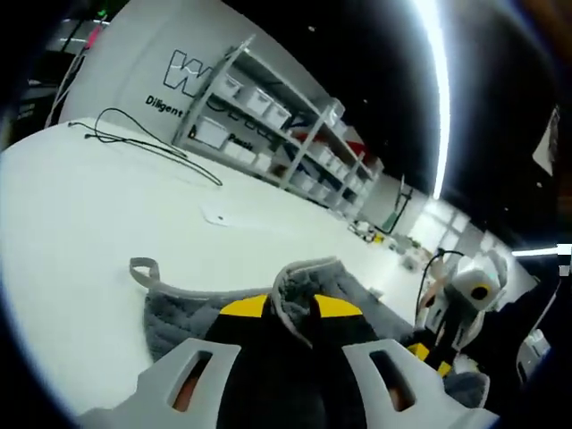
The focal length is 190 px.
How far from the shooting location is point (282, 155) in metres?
3.156

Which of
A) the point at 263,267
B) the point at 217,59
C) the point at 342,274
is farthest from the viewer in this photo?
the point at 217,59

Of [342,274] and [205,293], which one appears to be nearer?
[205,293]

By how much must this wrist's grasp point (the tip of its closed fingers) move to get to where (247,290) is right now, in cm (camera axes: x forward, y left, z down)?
(4.7, 3.8, 2.2)

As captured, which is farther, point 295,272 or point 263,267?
point 263,267

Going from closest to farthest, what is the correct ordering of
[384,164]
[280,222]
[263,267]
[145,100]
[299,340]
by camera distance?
[299,340]
[263,267]
[280,222]
[145,100]
[384,164]

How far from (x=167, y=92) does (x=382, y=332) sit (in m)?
2.660

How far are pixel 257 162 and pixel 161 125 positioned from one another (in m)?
1.442

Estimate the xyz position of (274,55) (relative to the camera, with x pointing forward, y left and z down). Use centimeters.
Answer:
(209.9, 21.4, -237.6)

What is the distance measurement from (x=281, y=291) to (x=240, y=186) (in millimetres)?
548

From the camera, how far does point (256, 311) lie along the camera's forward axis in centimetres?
8.9

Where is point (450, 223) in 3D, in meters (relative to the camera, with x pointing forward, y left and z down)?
(4.280, -4.928, 0.270)

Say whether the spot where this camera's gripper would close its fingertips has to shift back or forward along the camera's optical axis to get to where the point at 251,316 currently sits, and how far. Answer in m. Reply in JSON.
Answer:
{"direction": "back", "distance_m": 0.041}

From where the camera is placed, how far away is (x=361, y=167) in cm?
388.8

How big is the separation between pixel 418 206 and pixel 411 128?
10.971 feet

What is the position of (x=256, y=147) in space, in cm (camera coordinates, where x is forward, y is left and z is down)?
(279.9, 51.4, -105.7)

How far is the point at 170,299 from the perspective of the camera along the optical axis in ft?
0.332

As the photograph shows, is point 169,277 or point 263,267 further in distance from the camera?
point 263,267

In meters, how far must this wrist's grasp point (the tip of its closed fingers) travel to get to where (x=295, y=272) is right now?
0.025

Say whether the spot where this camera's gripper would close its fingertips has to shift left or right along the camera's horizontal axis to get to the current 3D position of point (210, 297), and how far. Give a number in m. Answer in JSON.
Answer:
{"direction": "left", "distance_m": 0.058}

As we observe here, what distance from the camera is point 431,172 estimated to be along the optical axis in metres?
3.715

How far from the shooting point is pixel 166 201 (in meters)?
0.240

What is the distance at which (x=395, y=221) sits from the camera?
2.044 metres

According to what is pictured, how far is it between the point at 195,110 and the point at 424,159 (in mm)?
4419

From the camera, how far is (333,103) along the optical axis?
98.79 inches

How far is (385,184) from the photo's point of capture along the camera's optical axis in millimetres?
5323

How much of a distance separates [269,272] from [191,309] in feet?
0.431
